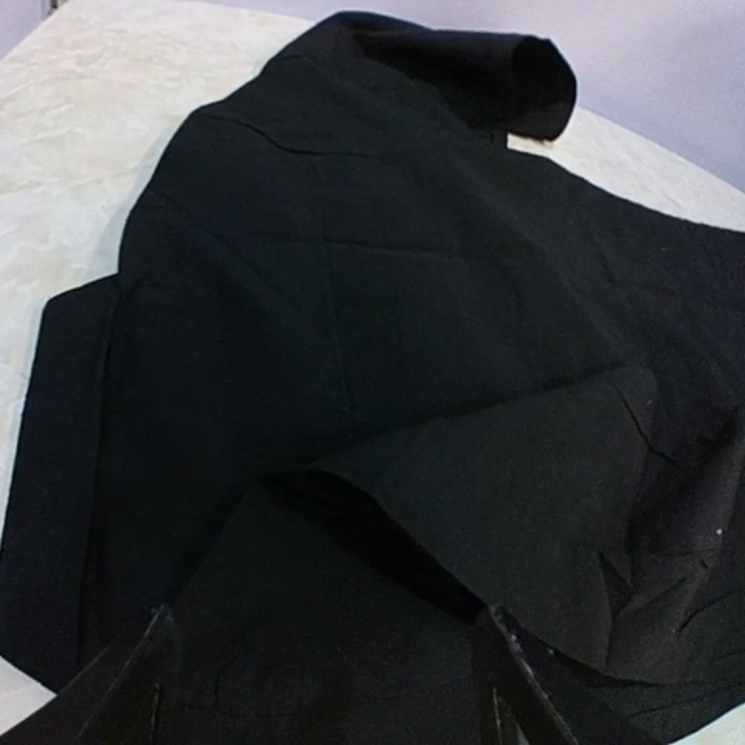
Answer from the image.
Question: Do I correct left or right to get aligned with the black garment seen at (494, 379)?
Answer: right

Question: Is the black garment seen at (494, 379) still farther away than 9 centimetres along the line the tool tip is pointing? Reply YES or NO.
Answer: YES

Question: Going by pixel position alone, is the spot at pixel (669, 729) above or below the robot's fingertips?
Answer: below

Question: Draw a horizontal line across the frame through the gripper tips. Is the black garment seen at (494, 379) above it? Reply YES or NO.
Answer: YES

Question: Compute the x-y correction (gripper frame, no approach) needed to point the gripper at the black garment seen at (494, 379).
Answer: right 7.9 centimetres, then down 2.0 centimetres

